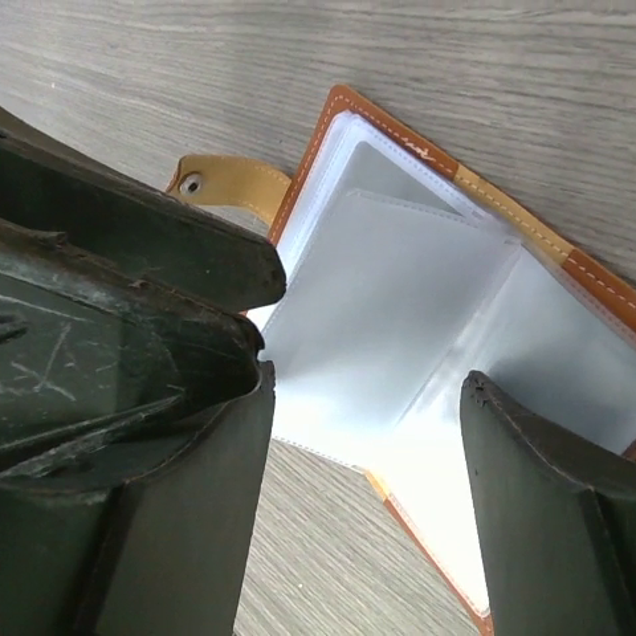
(1) The tan strap at pixel (208, 179) width? I need it in mm.
Solution: 18
(2) How far does the tan strap at pixel (208, 179) lie from the point of view of this shot? I need it in mm.
Solution: 184
(3) I'm curious how long the tan strap at pixel (208, 179) is. I need it in mm.
Solution: 39
